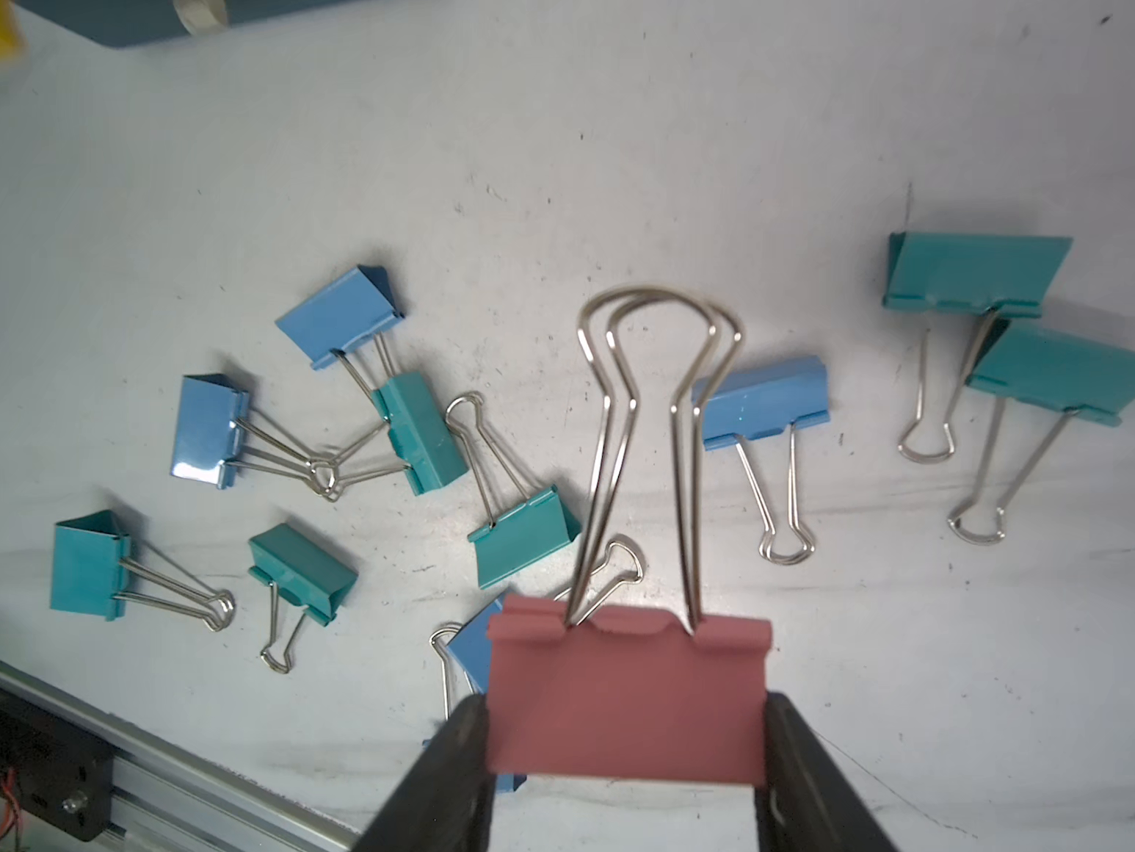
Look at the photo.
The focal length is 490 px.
Reading the image from left to right, which do you come to first, the pink clip @ <621, 698> or the teal clip @ <307, 579>?
=> the teal clip
Seen from the camera, is the motion right or left when the hand shifts sideways from where the pink clip @ <621, 698> is to where the blue clip @ <346, 313> is?
=> left
A robot must reject the incorrect claim about distance to the camera. Which does it reject: the blue clip @ <346, 313> is nearer or the pink clip @ <621, 698> is nearer?
=> the blue clip is nearer
Of two statements, 'the blue clip @ <346, 313> is left of the centre' and 'the blue clip @ <346, 313> is right of the centre', which is true, the first or the second?
=> the first
